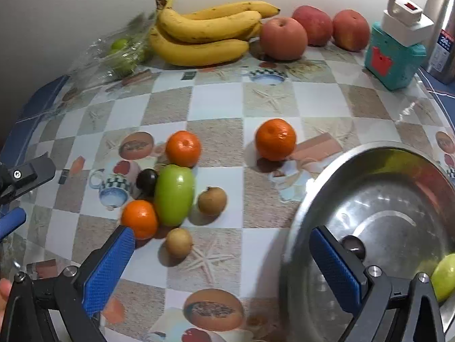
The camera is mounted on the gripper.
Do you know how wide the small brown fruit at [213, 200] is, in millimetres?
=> I'd say 25 millimetres.
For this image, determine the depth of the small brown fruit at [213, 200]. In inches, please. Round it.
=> I'd estimate 7 inches.
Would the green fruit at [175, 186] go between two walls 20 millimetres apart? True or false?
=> False.
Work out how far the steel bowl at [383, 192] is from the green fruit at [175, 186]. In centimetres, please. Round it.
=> Somewhere around 21 centimetres.
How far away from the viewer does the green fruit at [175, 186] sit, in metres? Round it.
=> Approximately 0.17 metres.
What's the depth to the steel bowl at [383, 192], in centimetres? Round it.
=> Depth: 16 centimetres.
